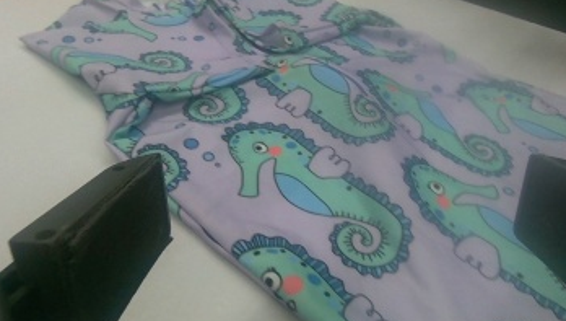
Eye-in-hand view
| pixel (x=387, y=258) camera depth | 161 mm. |
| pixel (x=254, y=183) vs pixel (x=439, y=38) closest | Pixel (x=254, y=183). |
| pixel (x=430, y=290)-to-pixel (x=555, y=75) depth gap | 159 mm. |
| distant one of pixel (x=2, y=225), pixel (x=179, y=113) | Pixel (x=179, y=113). |
